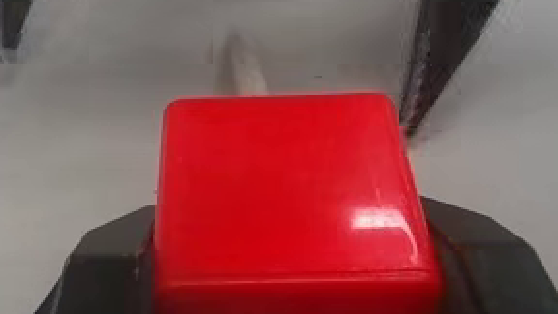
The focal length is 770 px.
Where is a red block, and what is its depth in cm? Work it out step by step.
Position in the image: (295, 254)
Endpoints: (156, 262), (436, 257)
Span in pixels = √((436 − 156)² + (262 − 257)²) = 280 px
Real span ≈ 2.9 cm
Depth = focal length × real span ÷ span in pixels = 770 × 2.9 ÷ 280 = 8.0 cm
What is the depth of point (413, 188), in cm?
8.5
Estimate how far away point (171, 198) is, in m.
0.085
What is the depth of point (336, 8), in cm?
15.2
